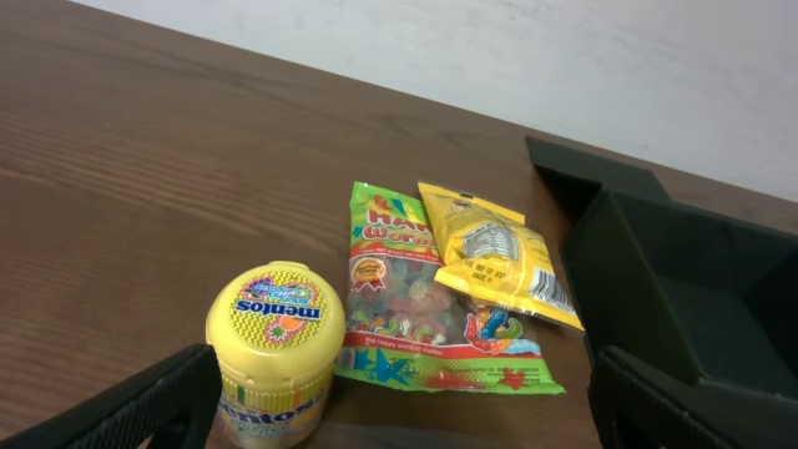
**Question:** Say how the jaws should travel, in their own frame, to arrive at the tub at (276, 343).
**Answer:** Left 49 mm, down 39 mm, forward 51 mm.

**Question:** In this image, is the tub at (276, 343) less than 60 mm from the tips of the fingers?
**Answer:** Nope.

